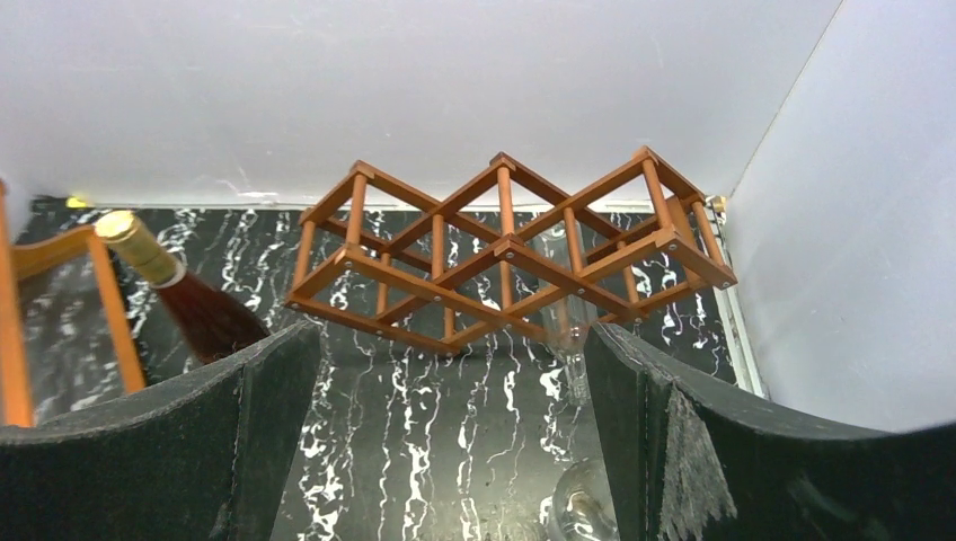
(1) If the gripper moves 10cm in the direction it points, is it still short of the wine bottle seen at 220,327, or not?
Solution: Yes
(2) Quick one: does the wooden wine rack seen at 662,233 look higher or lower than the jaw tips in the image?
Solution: Higher
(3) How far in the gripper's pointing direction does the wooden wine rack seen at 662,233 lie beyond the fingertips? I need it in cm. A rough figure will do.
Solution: 24
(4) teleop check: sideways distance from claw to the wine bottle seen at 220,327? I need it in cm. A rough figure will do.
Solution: 25 left
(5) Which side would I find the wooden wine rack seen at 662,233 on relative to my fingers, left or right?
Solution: right
